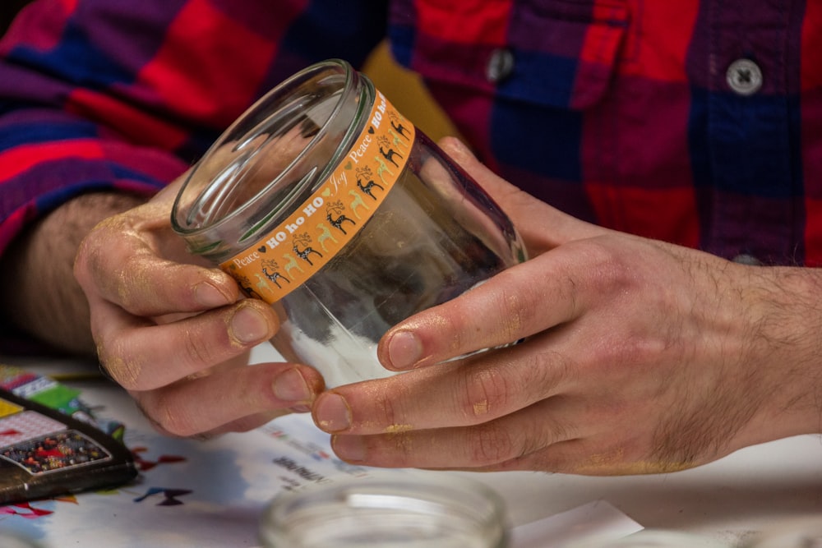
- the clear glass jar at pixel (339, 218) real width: 8.1 cm.
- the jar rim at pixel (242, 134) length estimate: 7.9 cm.
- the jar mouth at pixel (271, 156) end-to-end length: 7.7 cm.
